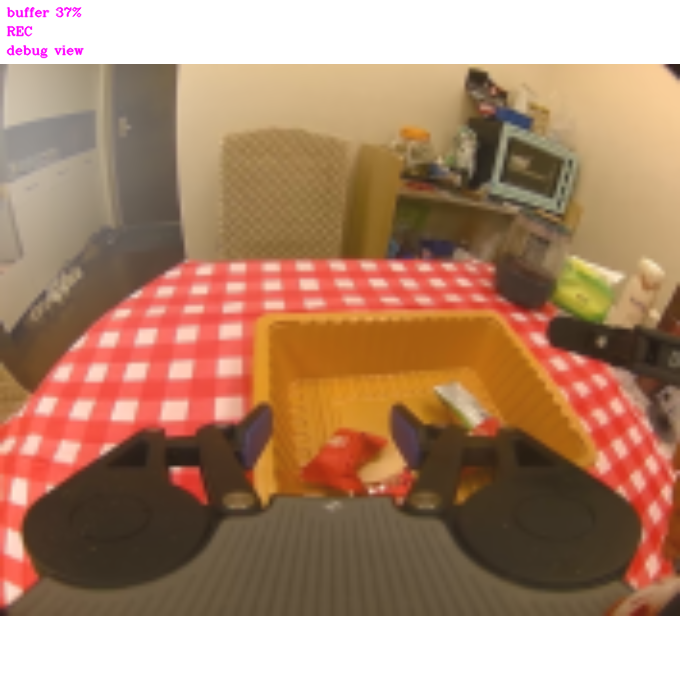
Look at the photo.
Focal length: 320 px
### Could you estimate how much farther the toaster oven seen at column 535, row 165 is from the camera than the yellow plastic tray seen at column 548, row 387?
700 millimetres

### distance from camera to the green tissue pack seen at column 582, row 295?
479 millimetres

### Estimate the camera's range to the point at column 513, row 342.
298 millimetres

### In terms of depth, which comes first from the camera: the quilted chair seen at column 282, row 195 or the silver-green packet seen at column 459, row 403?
the silver-green packet

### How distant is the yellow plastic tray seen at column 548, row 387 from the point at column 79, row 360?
515 millimetres

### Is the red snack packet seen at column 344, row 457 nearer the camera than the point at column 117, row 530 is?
no

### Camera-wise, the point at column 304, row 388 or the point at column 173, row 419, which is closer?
the point at column 173, row 419

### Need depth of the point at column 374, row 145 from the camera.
1079 millimetres

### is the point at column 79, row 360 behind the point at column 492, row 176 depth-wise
no

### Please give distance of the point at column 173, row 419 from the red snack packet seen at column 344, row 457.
160 millimetres

